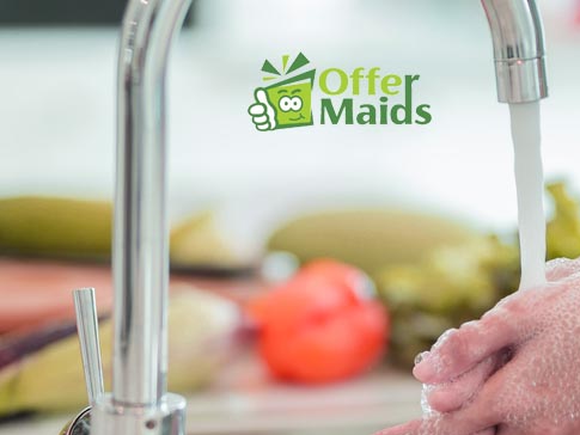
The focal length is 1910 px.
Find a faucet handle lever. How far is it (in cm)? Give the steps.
Pixel: (89, 341)
Opposite edges: (84, 288), (95, 403)
Span in the image = √((95 − 84)² + (403 − 288)²) = 116 px
Actual span ≈ 6.0 cm
Depth = focal length × actual span / span in the image = 1910 × 6.0 / 116 = 98.8 cm
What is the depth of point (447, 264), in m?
1.393
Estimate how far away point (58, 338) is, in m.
1.266
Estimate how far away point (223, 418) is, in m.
1.258
